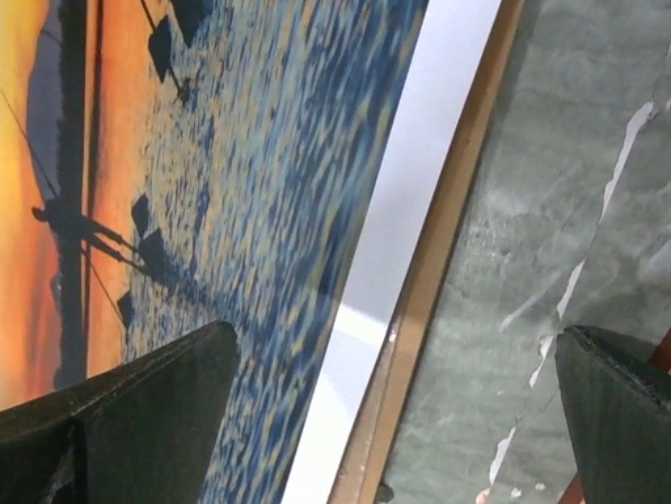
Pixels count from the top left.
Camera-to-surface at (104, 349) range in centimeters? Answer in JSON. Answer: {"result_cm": 24.1}
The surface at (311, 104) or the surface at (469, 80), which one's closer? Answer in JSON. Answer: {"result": "surface at (469, 80)"}
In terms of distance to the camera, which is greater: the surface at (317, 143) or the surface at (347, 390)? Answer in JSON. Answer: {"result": "surface at (347, 390)"}
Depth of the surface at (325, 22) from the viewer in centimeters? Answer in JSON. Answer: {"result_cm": 14.3}
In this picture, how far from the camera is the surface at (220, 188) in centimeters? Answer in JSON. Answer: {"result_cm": 18.0}
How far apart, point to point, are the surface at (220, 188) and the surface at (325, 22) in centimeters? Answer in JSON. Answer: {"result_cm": 6.1}
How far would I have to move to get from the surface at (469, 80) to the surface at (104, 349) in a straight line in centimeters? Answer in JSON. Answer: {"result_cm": 18.3}
